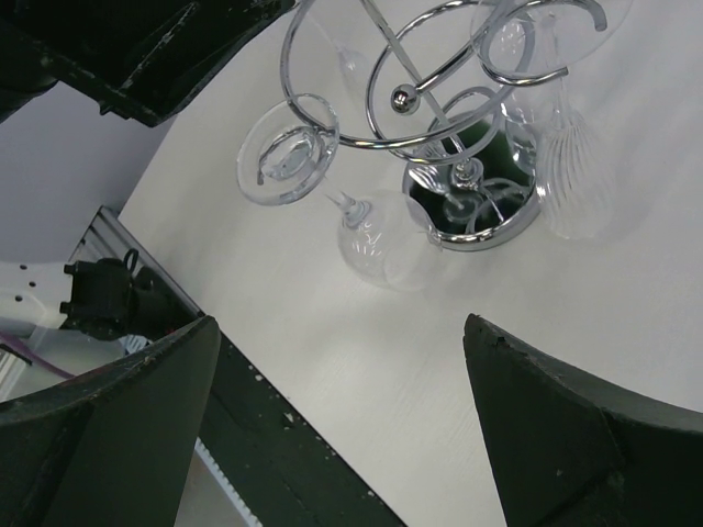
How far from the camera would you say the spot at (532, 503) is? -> around 9.5 centimetres
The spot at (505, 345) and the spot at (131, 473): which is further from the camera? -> the spot at (505, 345)
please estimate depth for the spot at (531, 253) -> around 39.4 centimetres
